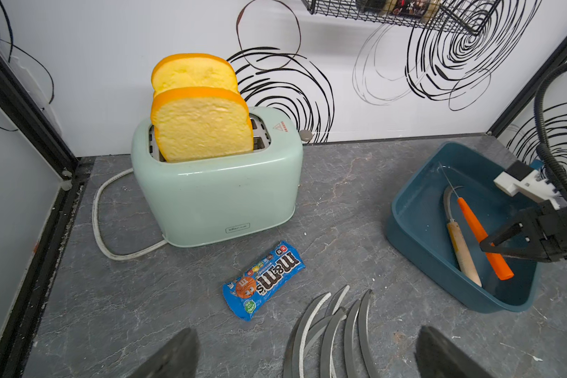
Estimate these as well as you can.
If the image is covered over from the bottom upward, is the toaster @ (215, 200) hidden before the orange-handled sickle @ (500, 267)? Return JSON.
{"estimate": "no"}
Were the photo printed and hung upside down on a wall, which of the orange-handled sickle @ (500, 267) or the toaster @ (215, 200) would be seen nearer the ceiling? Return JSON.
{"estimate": "the orange-handled sickle"}
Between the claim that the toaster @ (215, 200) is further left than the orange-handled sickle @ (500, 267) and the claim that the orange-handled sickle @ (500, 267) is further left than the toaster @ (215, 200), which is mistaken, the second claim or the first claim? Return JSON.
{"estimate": "the second claim"}
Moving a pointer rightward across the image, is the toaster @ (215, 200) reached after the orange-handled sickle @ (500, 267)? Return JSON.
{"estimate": "no"}
